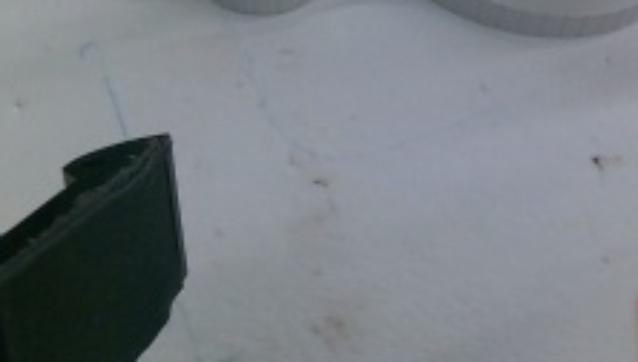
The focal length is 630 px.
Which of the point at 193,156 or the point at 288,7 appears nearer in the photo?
the point at 193,156

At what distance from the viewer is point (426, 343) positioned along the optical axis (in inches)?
8.40

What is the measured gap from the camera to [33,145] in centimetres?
25.3

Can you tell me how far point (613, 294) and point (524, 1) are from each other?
0.450ft

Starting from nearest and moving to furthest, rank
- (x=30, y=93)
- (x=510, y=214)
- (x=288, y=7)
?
(x=510, y=214) → (x=30, y=93) → (x=288, y=7)

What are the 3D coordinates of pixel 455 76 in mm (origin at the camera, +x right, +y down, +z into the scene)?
(61, -46, 269)

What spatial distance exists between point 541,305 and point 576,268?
0.02 metres

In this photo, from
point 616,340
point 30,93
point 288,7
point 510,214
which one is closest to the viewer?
point 616,340

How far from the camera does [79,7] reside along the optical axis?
11.25 inches

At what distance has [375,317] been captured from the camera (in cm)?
21.8

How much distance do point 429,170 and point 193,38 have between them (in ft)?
0.39

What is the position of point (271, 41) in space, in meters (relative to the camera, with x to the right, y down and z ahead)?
(-0.020, -0.062, 0.277)

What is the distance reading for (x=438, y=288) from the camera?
0.22 meters

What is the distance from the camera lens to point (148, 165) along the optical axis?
0.286ft

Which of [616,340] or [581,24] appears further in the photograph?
[581,24]

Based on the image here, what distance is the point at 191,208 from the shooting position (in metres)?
0.24

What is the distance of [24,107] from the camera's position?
26.1 centimetres

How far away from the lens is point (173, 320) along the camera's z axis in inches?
8.62

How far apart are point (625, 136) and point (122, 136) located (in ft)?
0.68

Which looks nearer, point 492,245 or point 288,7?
point 492,245

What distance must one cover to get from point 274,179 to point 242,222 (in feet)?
0.07

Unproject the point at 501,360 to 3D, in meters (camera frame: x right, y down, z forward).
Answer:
(0.062, 0.061, 0.210)

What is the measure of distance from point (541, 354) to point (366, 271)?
6.7 cm
